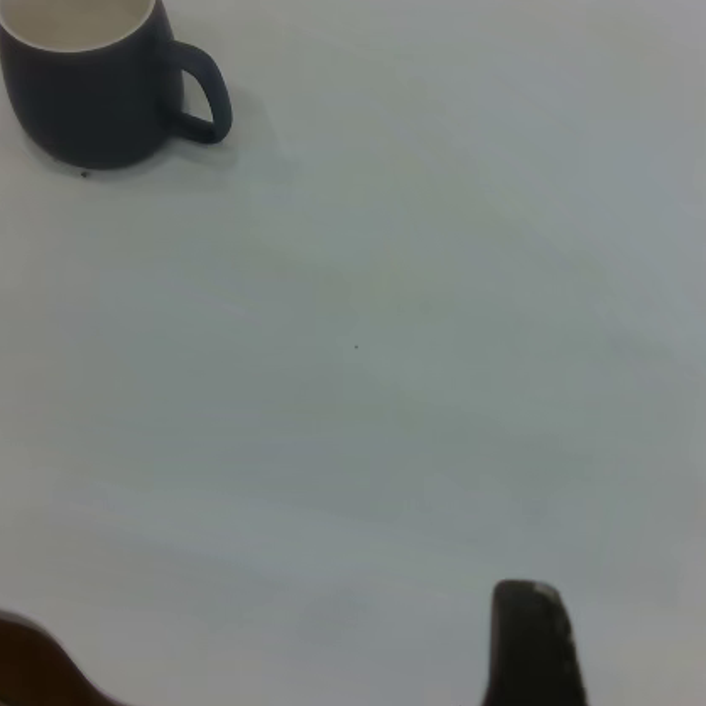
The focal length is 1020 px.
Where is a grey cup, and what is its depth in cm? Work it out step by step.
Location: (92, 68)
Edge pixels: (6, 82), (173, 36)
Size in pixels = sqrt((173 - 6)**2 + (82 - 36)**2) = 173 px
True size ~ 9.0 cm
Distance = focal length * true size / size in pixels = 1020 * 9.0 / 173 = 53.1 cm
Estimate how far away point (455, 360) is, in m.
0.526
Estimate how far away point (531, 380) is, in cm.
52.2
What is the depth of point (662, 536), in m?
0.484
